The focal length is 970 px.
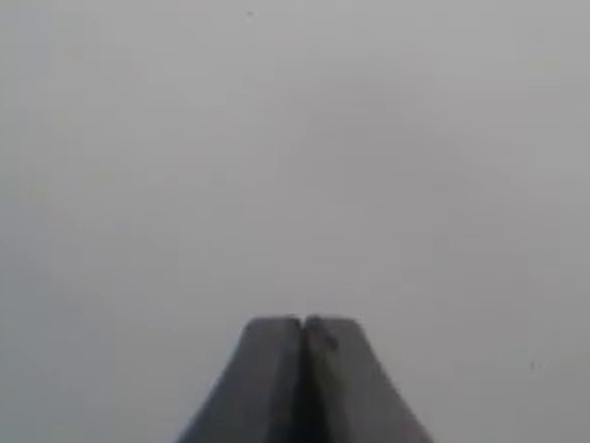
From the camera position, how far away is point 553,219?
2.665 feet

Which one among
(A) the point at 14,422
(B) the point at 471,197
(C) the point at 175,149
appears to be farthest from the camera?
(B) the point at 471,197

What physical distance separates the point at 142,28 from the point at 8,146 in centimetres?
12.9

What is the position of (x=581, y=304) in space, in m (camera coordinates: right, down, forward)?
(0.234, 0.067, 0.812)

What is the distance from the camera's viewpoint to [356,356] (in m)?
0.104

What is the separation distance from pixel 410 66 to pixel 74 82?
267mm

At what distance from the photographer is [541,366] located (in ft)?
2.606

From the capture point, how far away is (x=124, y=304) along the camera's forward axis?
68.4 cm

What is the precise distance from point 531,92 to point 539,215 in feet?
0.342

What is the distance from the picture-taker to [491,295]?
30.92 inches

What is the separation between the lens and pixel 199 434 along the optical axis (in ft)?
0.294

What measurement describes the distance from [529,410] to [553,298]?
0.090 m

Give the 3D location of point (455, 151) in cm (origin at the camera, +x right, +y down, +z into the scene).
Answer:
(13.0, -5.6, 78.8)

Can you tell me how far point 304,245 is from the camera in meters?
0.735

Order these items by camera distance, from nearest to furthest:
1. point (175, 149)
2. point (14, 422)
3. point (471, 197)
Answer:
point (14, 422), point (175, 149), point (471, 197)

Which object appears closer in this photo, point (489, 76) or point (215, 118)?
point (215, 118)

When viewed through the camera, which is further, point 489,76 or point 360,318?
point 489,76

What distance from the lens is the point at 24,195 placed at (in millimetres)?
672

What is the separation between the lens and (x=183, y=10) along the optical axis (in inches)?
28.52

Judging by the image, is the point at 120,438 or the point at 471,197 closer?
the point at 120,438

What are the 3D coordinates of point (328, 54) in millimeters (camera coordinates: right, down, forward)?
(27, -131, 759)

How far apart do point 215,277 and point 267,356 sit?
1.993 ft

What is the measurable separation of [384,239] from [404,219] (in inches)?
0.93
